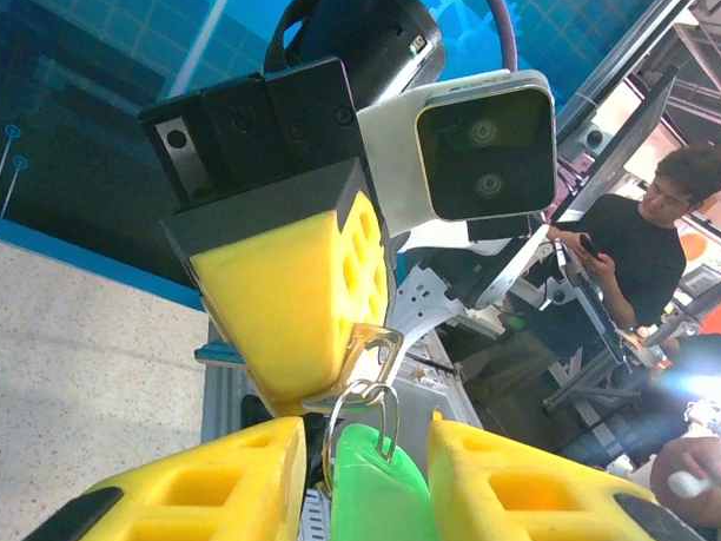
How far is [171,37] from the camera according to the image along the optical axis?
57.4cm

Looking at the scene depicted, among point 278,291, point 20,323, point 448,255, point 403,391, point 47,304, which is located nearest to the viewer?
point 278,291

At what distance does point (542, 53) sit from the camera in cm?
68.6

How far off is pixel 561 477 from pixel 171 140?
0.458 ft

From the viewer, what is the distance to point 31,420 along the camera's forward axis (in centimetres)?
46.5

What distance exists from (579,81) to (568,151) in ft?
0.354

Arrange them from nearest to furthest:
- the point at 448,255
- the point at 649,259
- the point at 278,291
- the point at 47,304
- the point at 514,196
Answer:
the point at 278,291
the point at 514,196
the point at 448,255
the point at 47,304
the point at 649,259

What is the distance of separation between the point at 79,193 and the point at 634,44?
849 millimetres

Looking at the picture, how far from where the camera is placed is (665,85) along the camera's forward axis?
1.853ft

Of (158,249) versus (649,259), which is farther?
(649,259)

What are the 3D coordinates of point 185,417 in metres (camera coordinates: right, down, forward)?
(-0.221, 0.186, 0.575)

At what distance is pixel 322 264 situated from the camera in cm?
9.9

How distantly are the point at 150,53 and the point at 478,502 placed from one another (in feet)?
2.184

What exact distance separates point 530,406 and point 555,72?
263.5 centimetres

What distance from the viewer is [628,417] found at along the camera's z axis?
279.9cm

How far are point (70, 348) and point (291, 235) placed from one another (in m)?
0.573

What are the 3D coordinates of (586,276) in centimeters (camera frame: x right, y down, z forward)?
(36.2, 1.0, 73.4)

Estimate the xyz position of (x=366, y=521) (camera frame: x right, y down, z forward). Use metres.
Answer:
(0.001, 0.045, 0.081)

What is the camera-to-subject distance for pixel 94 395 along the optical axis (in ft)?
1.723

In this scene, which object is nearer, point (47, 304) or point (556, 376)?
point (47, 304)

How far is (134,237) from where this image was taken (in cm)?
72.0

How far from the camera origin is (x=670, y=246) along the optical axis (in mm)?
1693

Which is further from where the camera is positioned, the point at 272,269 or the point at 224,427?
the point at 224,427
